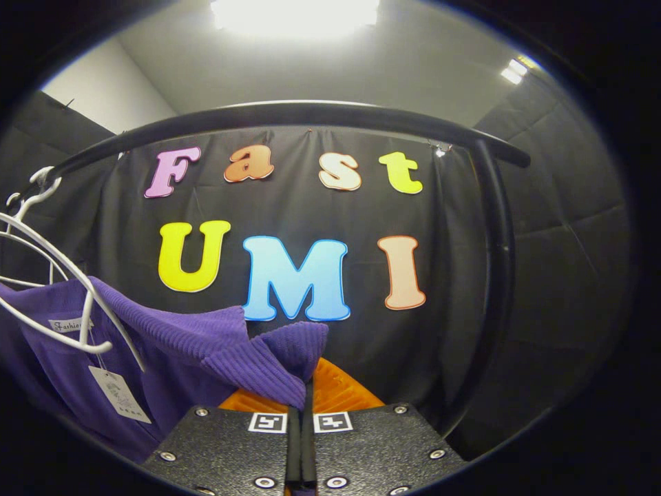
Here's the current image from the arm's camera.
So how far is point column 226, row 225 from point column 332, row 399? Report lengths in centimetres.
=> 88.5 cm
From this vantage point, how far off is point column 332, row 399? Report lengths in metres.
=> Roughly 0.079 m from the viewpoint.
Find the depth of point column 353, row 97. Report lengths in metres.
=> The depth is 1.924 m.
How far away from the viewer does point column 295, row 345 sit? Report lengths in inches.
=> I'd say 4.0 in.
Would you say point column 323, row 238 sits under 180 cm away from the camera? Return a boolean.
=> true
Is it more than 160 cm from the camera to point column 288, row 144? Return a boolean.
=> false
